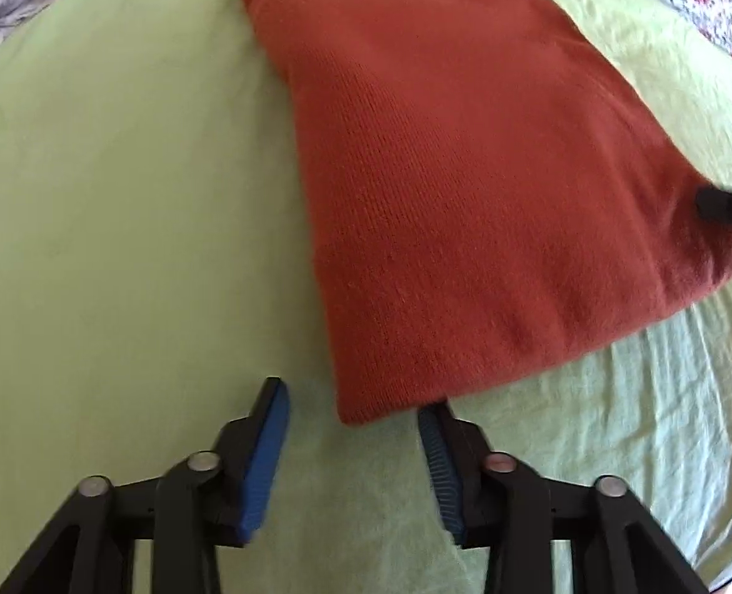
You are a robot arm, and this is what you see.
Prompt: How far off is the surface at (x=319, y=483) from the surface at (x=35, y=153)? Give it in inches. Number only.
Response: 8.7

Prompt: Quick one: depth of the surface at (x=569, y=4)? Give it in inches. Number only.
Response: 12.3

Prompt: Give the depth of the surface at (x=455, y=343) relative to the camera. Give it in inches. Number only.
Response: 4.5

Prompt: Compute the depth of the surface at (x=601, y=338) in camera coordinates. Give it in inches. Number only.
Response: 5.3

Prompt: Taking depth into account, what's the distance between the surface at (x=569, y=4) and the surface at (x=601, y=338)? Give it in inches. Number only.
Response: 17.1

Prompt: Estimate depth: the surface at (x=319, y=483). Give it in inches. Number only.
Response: 4.8

